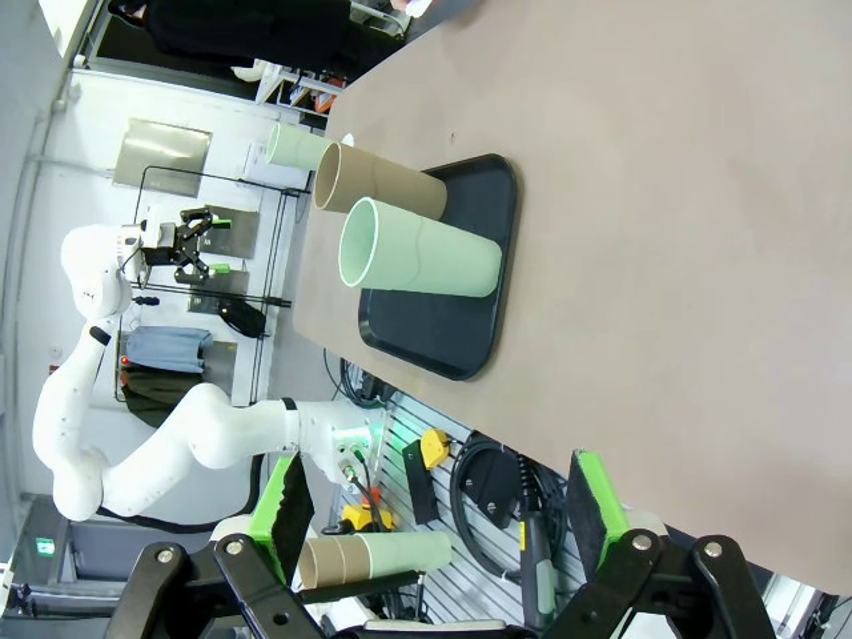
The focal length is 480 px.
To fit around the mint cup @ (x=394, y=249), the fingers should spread 2.8in.
